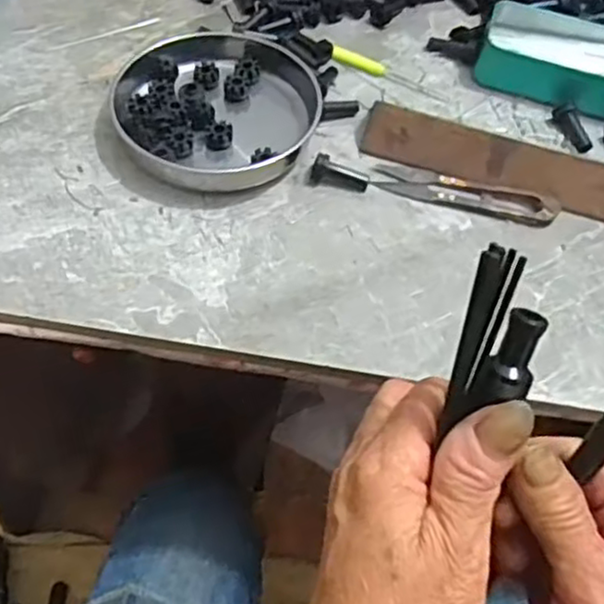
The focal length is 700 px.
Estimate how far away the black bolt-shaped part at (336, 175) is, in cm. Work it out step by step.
Endpoints: (312, 164), (365, 191)
True span ≈ 3.9 cm
Span in pixels = √((365 − 312)² + (191 − 164)²) = 59 px
Depth = focal length × true span / span in pixels = 700 × 3.9 / 59 = 46.3 cm
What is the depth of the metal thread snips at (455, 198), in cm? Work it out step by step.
Endpoints: (374, 169), (559, 212)
True span ≈ 12.6 cm
Span in pixels = √((559 − 374)² + (212 − 169)²) = 190 px
Depth = focal length × true span / span in pixels = 700 × 12.6 / 190 = 46.4 cm
